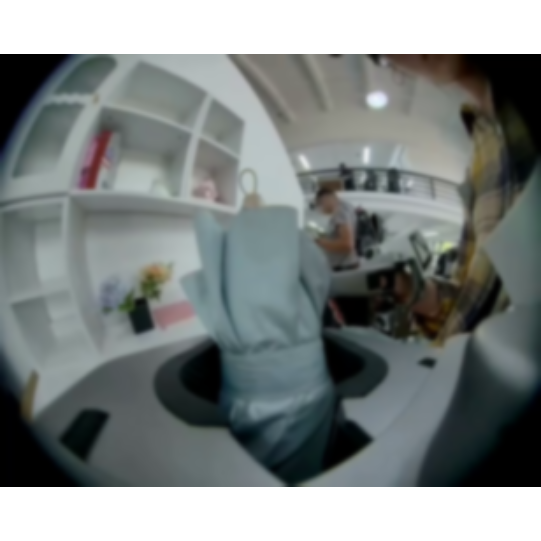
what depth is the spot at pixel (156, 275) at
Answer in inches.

About 14.7 inches.

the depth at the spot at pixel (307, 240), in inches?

About 3.6 inches.

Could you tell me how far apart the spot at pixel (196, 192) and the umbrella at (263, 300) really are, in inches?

About 30.2 inches.

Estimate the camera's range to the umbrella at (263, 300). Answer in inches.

About 3.0 inches.

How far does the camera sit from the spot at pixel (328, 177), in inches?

About 134.9 inches.

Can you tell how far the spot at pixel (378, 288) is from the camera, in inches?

About 4.7 inches.

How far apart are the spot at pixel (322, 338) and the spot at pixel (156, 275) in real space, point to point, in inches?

About 21.2 inches.

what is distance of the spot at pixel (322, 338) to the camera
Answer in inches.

About 3.5 inches.

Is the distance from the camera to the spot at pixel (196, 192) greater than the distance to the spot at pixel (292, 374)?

Yes.

